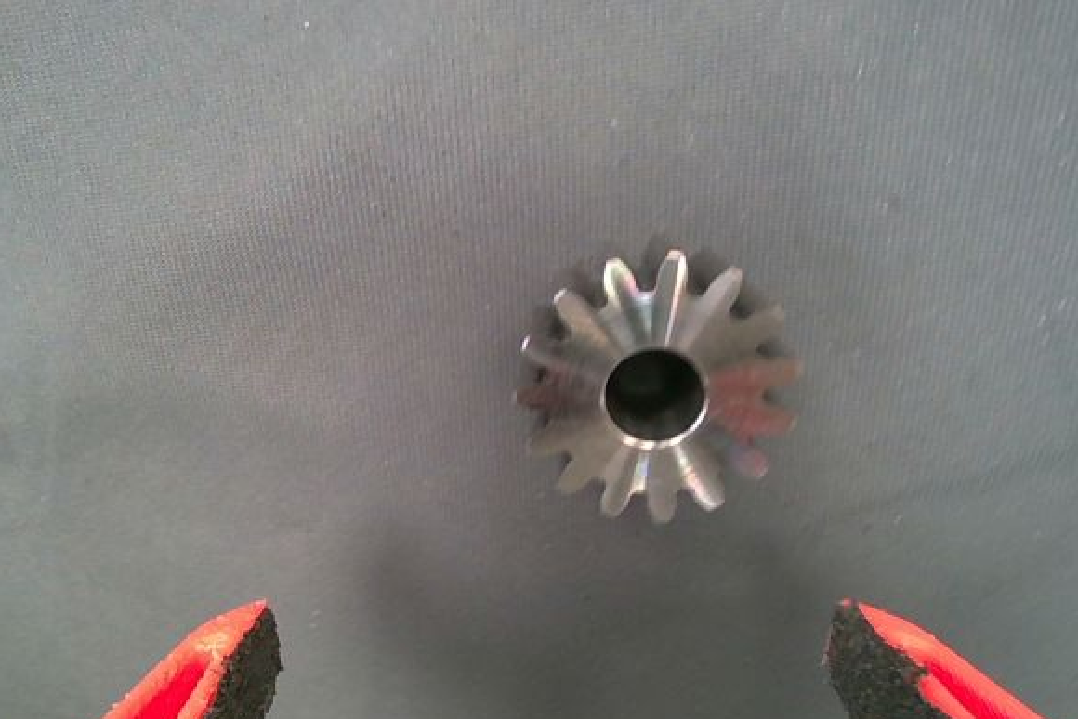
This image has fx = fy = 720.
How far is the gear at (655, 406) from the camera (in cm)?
11.0
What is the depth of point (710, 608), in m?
0.15
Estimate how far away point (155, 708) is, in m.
0.07
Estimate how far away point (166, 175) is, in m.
0.13
